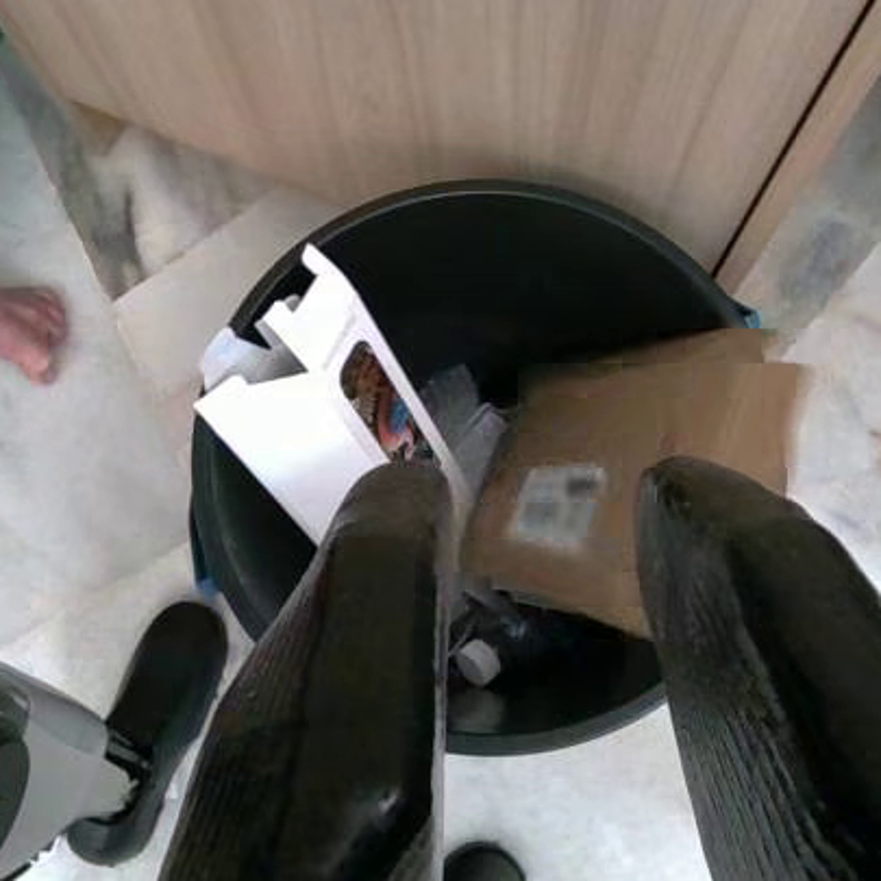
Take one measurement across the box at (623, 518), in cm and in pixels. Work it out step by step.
Real size ≈ 16.1 cm
Edges: (592, 618), (679, 340)
Size in the image = sqrt((679 - 592)^2 + (618 - 340)^2) = 291 px
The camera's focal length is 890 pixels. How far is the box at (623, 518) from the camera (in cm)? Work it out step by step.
Distance = focal length * real size / size in the image = 890 * 16.1 / 291 = 49.2 cm
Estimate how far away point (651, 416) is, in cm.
48.5
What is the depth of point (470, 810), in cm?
66.1
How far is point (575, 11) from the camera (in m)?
0.40
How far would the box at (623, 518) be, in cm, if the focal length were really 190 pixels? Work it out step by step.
Distance = focal length * real size / size in the image = 190 * 16.1 / 291 = 10.5 cm
